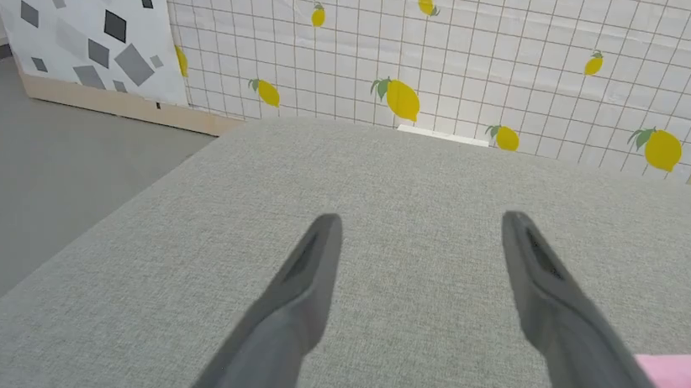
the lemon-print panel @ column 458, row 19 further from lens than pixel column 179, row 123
No.

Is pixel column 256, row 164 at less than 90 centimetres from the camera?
Yes.

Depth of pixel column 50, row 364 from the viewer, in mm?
Approximately 227 millimetres.

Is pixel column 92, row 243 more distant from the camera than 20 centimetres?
Yes.

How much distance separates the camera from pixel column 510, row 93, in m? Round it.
Approximately 0.85 metres.

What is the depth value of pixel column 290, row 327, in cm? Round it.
Approximately 8 centimetres.

